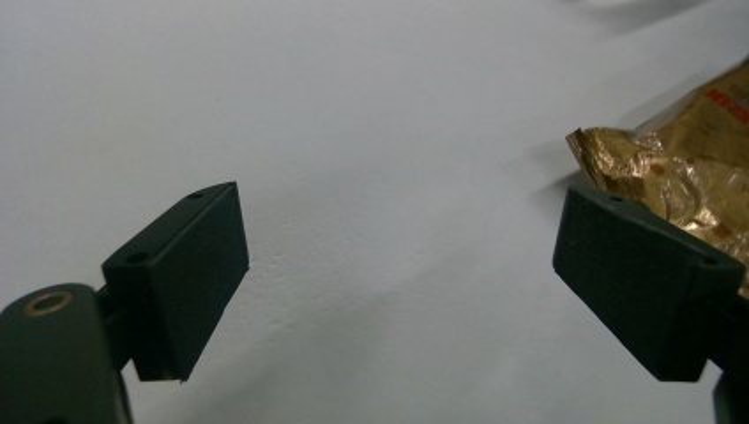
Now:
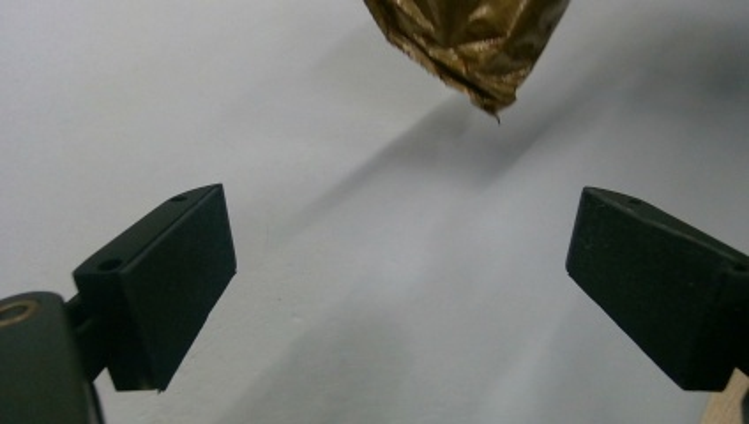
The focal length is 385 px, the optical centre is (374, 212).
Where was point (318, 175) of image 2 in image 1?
[512, 138]
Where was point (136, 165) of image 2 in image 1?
[356, 95]
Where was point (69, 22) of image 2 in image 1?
out of view
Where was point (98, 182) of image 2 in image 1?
[326, 101]
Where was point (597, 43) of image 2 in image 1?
out of view
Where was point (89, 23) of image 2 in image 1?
out of view
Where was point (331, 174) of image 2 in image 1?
[523, 139]
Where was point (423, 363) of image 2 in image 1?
hidden
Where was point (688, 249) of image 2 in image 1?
on the gripper
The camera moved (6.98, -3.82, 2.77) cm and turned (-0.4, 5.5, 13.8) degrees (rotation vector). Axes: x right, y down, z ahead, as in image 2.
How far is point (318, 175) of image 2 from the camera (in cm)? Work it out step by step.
In image 1: (512, 138)
Lens distortion: small
Without the rotation = (512, 138) rotated by (0.4, -5.5, -13.8) degrees = (451, 112)
Disparity in x = 451 - 318 = 133 px
Pixels from centre = 451 - 374 = 77 px
Depth = (focal length * move right - pixels from centre * move ahead) / disparity = (385 * 6.98 - 77 * 2.77) / 133 = (2687.3 - 213.29) / 133 = 2474.01 / 133 = 18.6 cm
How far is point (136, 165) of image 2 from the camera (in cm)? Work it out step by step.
In image 1: (356, 95)
Lens distortion: small
Without the rotation = (356, 95) rotated by (0.4, -5.5, -13.8) degrees = (291, 103)
Disparity in x = 291 - 136 = 155 px
Pixels from centre = 291 - 374 = -83 px
Depth = (focal length * move right - pixels from centre * move ahead) / disparity = (385 * 6.98 - (-83) * 2.77) / 155 = (2687.3 - (-229.91)) / 155 = 2917.21 / 155 = 18.8 cm
